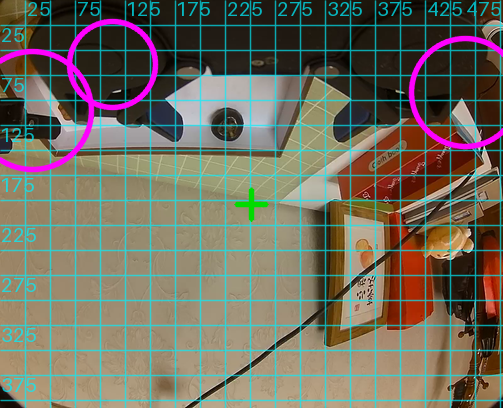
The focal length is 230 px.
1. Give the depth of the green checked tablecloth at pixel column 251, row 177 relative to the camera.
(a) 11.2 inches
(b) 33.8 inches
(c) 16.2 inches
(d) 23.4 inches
(c)
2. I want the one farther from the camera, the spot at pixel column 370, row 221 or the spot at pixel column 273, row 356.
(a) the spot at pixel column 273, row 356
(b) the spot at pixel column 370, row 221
(b)
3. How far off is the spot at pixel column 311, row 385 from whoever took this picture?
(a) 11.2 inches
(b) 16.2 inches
(b)
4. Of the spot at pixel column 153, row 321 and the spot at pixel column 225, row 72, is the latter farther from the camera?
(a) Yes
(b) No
(b)
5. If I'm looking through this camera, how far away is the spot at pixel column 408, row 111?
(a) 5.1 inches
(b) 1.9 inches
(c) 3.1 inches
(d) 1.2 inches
(c)
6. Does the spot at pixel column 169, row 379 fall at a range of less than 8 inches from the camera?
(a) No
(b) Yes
(a)
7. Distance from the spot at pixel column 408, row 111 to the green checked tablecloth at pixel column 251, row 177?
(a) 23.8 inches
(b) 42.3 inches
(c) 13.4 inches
(c)
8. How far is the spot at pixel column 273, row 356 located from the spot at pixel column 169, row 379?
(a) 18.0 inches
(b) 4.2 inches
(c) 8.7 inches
(c)
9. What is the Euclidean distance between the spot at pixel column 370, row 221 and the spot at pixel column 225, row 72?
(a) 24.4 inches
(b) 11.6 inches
(a)
